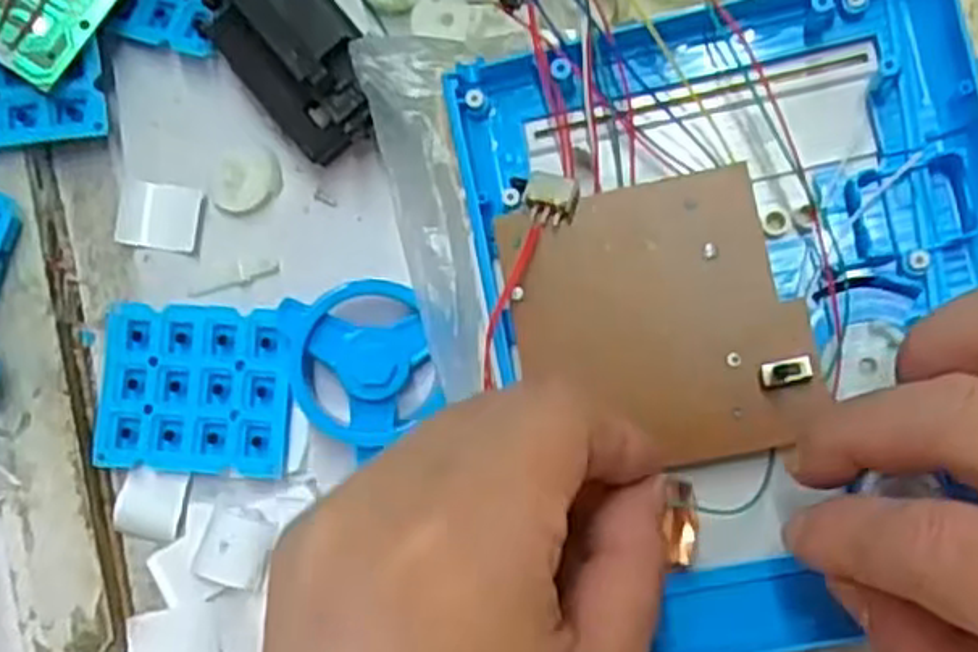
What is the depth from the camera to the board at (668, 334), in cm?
26.4
